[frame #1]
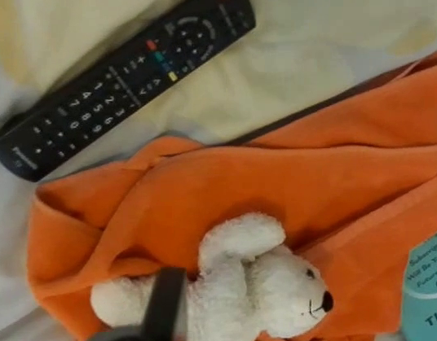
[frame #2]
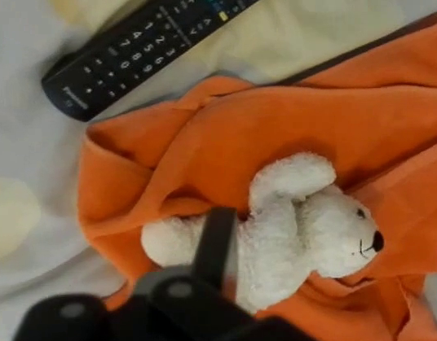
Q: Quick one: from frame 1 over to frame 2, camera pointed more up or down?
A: down
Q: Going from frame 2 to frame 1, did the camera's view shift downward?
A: no
